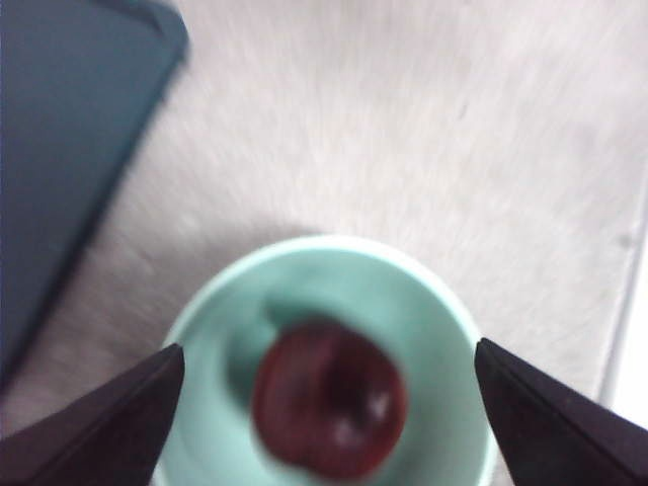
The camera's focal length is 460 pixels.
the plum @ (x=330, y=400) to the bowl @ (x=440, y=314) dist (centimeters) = 5.2
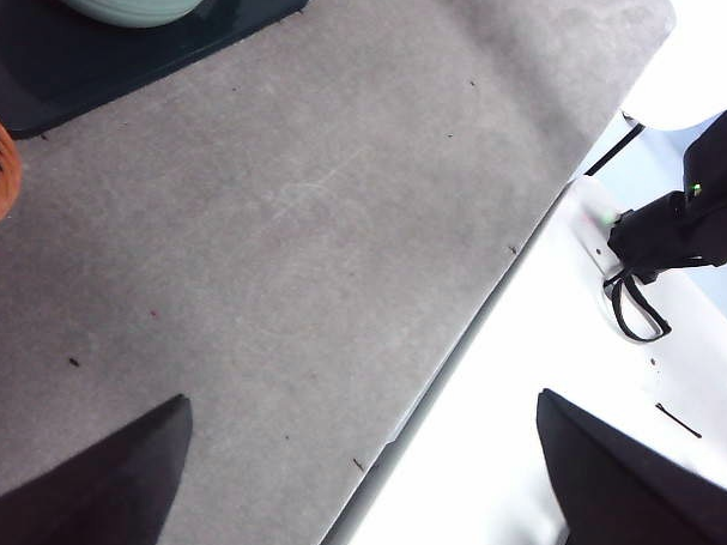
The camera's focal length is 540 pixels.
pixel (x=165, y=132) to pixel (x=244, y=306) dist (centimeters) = 11.5
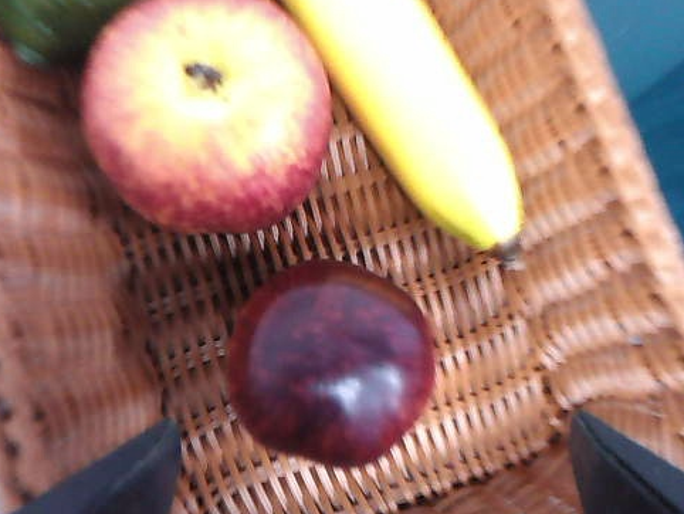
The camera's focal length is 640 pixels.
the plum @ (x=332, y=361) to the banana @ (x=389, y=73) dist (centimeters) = 9.4
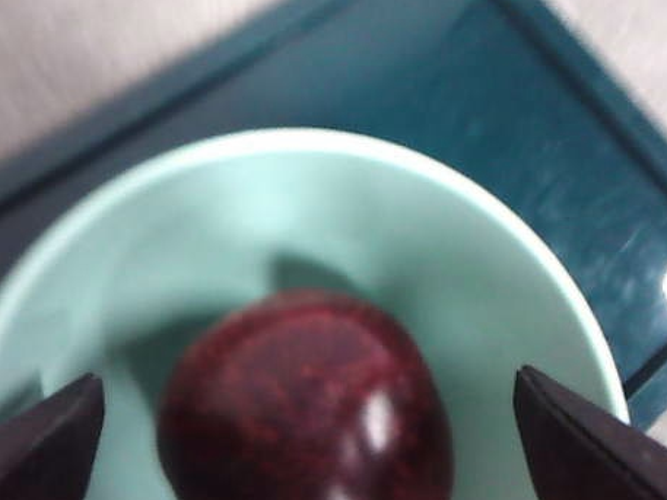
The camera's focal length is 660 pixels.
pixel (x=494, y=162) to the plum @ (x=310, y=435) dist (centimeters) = 11.5
